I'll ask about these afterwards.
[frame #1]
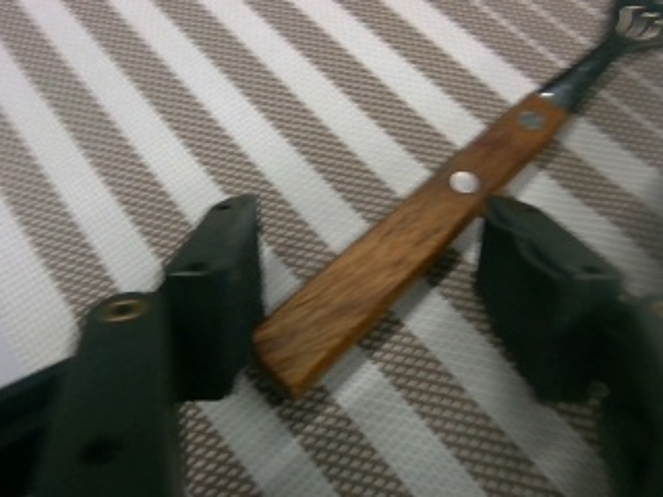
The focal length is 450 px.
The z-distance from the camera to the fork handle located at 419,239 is 9.9 centimeters.
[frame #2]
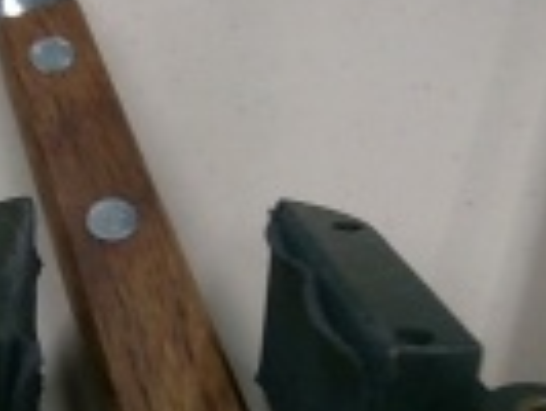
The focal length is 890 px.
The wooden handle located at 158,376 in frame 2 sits 9.0 centimeters from the camera.
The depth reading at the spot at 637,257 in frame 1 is 10.8 centimeters.
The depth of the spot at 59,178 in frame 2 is 10.2 centimeters.
